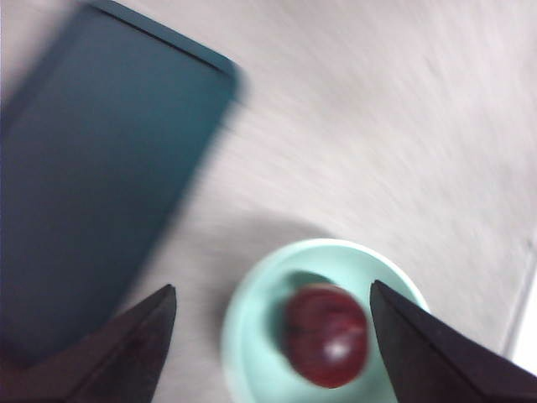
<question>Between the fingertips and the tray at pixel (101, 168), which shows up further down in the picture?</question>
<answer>The fingertips.</answer>
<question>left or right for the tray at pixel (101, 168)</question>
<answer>Left.</answer>
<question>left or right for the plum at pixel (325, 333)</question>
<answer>Right.</answer>
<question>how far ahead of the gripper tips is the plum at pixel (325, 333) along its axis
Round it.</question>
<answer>About 7 centimetres.</answer>
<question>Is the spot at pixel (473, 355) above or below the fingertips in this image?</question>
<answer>Below.</answer>
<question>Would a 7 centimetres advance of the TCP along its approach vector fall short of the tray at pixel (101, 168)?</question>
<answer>Yes.</answer>
